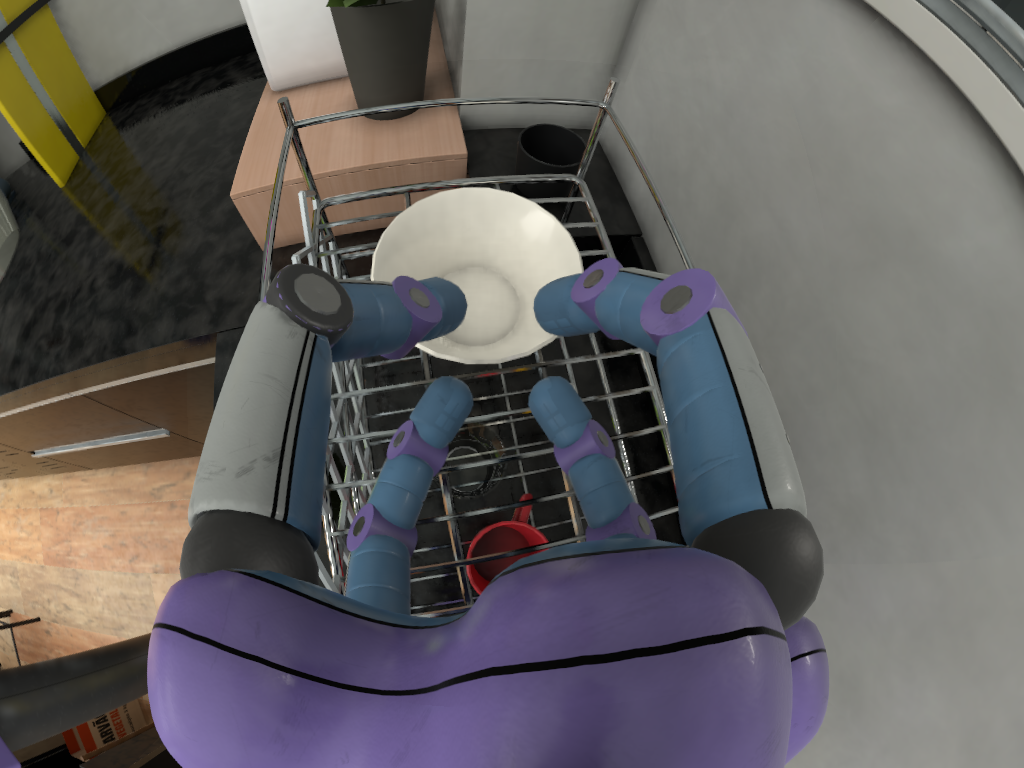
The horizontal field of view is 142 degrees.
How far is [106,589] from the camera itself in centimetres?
99.2

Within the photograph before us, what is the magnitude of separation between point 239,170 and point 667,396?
62.1 cm

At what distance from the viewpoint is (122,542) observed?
1080 mm

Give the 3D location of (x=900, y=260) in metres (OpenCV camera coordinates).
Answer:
(0.260, -0.083, 0.181)

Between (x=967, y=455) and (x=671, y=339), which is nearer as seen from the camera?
(x=671, y=339)

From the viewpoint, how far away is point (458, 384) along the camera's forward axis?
0.176m

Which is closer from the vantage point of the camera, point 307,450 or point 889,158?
point 307,450

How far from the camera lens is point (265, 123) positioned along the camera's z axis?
0.470 metres

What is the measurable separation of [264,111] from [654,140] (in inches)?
23.32

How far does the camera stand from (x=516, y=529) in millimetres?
404

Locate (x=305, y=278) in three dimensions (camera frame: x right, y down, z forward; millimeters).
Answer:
(-48, -24, 86)

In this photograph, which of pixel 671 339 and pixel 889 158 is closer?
pixel 671 339

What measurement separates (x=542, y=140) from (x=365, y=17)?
0.284 m

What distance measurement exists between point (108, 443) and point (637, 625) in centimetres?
151.8

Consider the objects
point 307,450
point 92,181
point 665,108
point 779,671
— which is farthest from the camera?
point 92,181

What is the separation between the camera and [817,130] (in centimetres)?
21.5

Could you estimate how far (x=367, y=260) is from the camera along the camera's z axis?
565 millimetres

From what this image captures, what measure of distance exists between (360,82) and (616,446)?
23.43 inches

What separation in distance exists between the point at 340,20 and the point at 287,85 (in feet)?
0.812

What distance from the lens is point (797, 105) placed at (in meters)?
0.223

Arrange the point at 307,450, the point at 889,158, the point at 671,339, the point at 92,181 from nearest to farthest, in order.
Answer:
1. the point at 307,450
2. the point at 671,339
3. the point at 889,158
4. the point at 92,181

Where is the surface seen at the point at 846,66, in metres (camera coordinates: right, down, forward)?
(0.240, -0.228, 0.163)

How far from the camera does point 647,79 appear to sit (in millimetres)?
405
